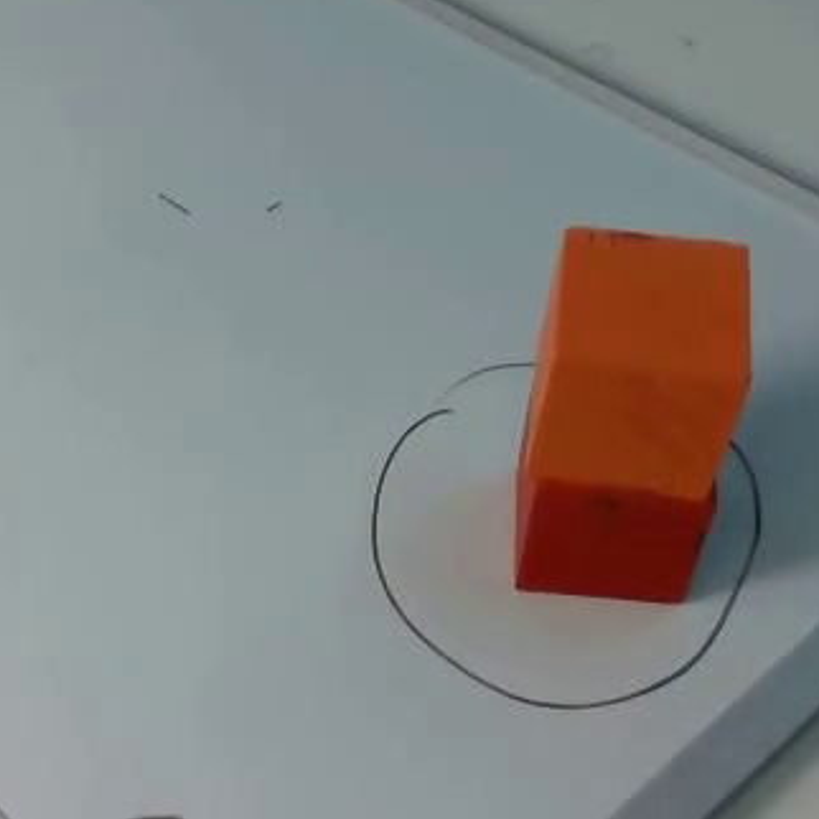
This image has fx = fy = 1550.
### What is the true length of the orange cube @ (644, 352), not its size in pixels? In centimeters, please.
~11.3 centimeters

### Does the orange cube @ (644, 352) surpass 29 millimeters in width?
yes

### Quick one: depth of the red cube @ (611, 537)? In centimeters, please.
~45.3 centimeters

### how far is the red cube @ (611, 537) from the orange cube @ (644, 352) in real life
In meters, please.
~0.070 meters

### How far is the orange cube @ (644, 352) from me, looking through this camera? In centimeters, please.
~40.4 centimeters

